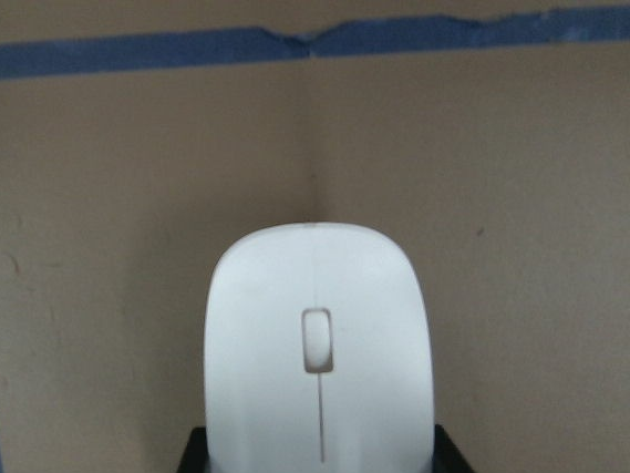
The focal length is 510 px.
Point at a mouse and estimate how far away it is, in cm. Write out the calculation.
Position in the image: (318, 379)
Endpoints: (205, 377), (431, 377)
Apparent size = 431 − 205 = 226 px
Real size ≈ 5.9 cm
Depth = focal length × real size ÷ apparent size = 510 × 5.9 ÷ 226 = 13.3 cm
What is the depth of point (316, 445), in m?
0.132
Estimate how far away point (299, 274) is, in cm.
13.2
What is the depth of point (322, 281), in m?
0.132
